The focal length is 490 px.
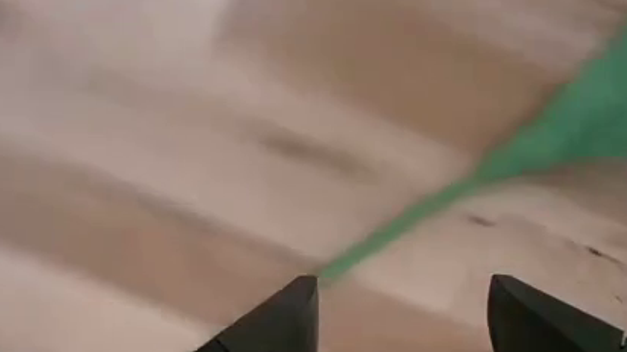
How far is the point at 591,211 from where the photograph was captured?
157 mm

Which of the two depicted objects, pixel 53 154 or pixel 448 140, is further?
pixel 53 154

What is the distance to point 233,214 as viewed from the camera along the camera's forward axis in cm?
18.3

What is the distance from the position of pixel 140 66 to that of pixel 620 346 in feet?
0.515

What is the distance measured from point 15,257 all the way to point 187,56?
0.375 ft

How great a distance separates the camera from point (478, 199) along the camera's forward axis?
163mm

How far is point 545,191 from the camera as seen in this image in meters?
0.158

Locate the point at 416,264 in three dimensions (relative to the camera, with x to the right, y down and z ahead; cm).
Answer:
(3.8, 3.3, 17.6)

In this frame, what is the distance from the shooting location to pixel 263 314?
0.272ft

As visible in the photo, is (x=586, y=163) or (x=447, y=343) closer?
(x=586, y=163)

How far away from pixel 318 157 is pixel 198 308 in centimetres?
8.3

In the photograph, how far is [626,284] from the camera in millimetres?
163

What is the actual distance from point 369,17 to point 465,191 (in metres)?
0.064

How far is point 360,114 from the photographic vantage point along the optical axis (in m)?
0.161

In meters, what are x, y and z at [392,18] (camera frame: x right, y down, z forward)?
(0.024, -0.047, 0.150)

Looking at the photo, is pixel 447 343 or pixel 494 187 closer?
pixel 494 187

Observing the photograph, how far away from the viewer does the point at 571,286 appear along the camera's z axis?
168 millimetres

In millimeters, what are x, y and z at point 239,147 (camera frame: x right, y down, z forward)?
(-25, -9, 173)

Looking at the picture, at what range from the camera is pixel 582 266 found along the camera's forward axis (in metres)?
0.164

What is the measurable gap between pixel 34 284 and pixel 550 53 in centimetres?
21.4

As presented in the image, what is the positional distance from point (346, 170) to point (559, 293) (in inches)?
3.54
